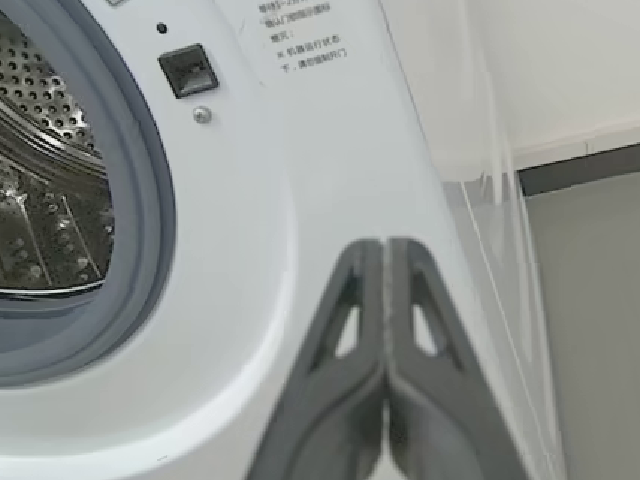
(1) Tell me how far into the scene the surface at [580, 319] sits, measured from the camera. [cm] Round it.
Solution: Looks like 81 centimeters.
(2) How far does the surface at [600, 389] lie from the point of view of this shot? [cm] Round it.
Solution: About 72 centimeters.
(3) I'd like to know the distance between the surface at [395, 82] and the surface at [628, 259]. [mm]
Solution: Roughly 637 millimeters.
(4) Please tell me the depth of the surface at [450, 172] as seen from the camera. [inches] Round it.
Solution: 15 inches, roughly.
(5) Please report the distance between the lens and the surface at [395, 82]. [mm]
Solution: Estimated at 315 millimeters.
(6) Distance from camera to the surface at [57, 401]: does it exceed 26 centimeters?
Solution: yep
